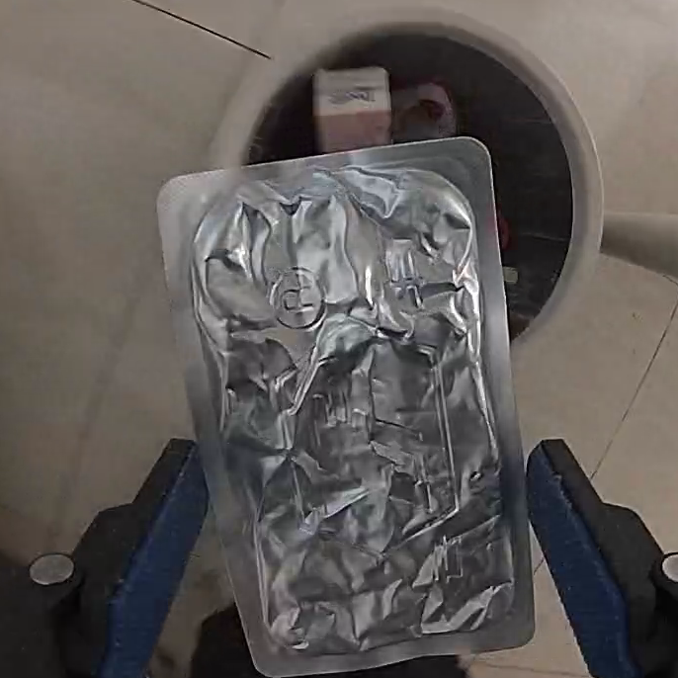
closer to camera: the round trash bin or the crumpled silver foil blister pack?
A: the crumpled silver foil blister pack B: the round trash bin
A: the crumpled silver foil blister pack
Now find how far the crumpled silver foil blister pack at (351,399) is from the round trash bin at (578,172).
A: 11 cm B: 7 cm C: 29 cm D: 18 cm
C: 29 cm
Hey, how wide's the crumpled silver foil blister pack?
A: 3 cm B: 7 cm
B: 7 cm
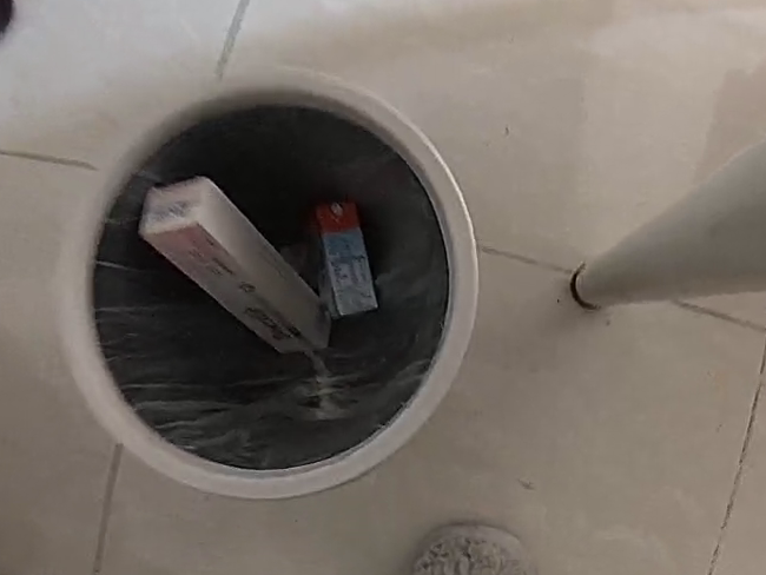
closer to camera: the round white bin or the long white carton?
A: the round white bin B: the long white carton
A: the round white bin
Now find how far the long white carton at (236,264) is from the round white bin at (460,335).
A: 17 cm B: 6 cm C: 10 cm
A: 17 cm
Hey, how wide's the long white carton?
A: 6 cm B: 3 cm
A: 6 cm
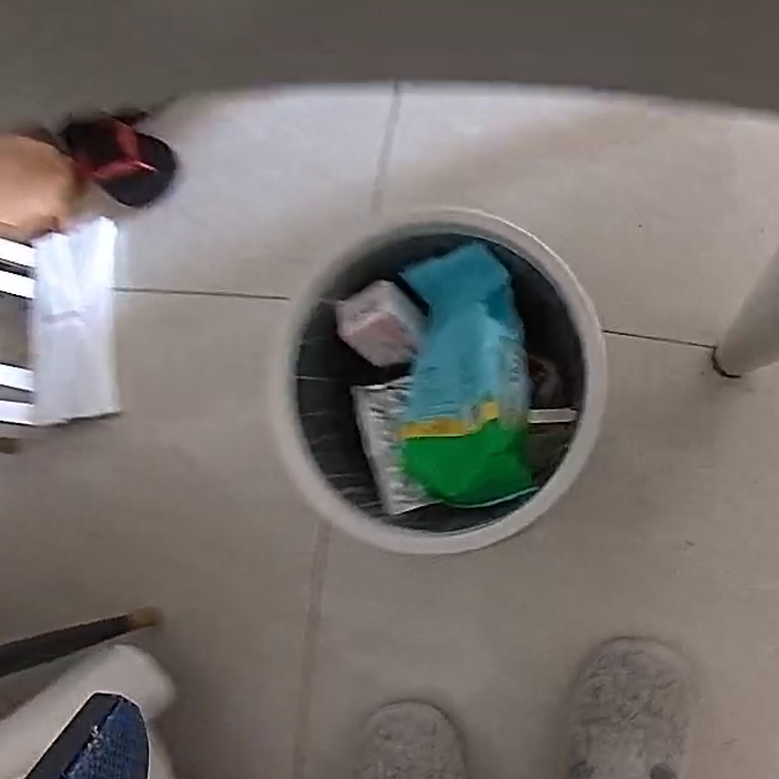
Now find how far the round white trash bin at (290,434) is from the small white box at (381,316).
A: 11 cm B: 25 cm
A: 11 cm
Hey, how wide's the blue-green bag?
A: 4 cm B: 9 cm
B: 9 cm
